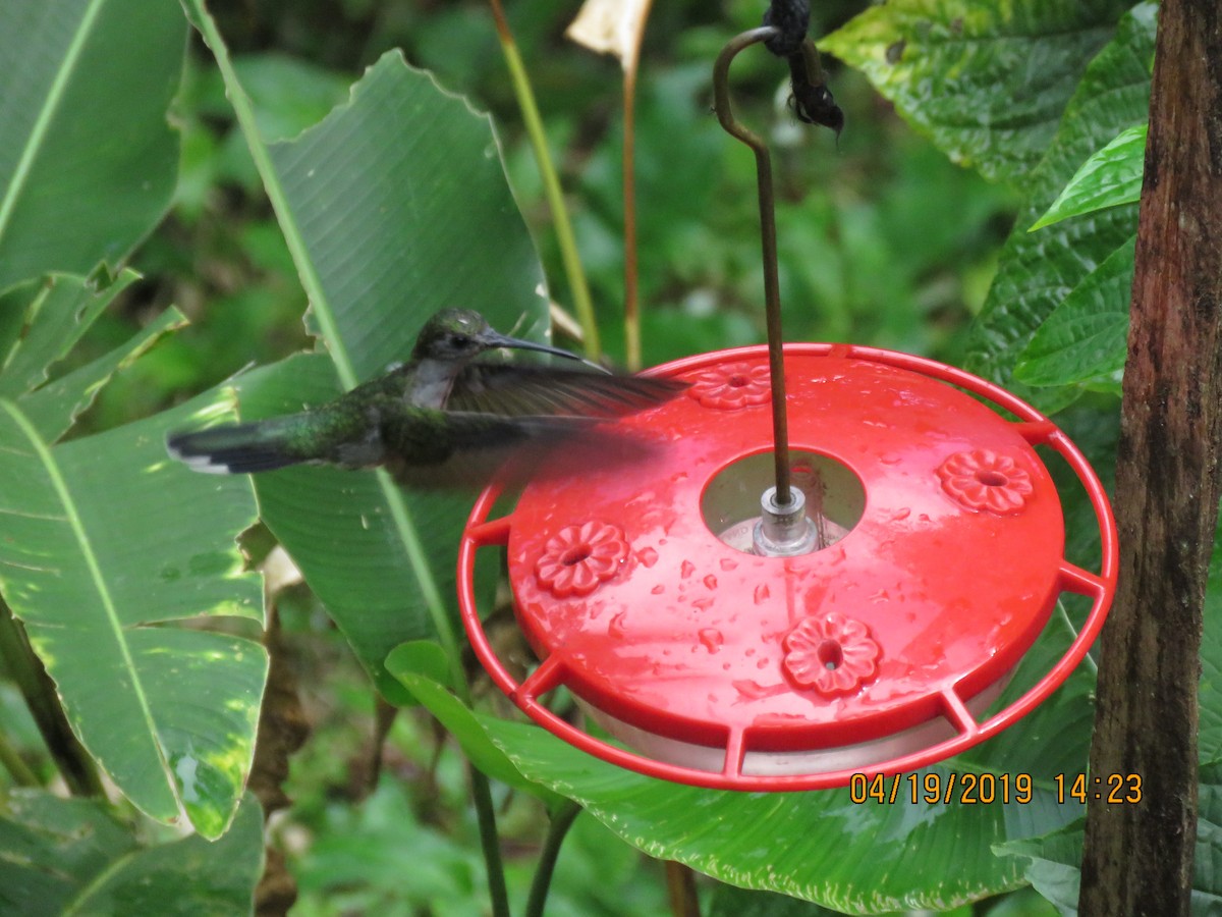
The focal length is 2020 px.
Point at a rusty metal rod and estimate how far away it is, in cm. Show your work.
Location: (764, 238)
Endpoints: (734, 37), (789, 499)
Size in pixels = sqrt((789 - 734)^2 + (499 - 37)^2) = 465 px
Real size: about 14.6 cm
Distance = focal length * real size / size in pixels = 2020 * 14.6 / 465 = 63.4 cm
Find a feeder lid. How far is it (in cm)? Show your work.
Location: (796, 611)
Endpoints: (518, 601), (1061, 524)
Size in pixels = sqrt((1061 - 518)^2 + (601 - 524)^2) = 548 px
Real size: about 18.2 cm
Distance = focal length * real size / size in pixels = 2020 * 18.2 / 548 = 67.1 cm
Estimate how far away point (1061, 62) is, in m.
0.899
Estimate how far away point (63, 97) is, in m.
0.918
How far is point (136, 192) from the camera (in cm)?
92.4
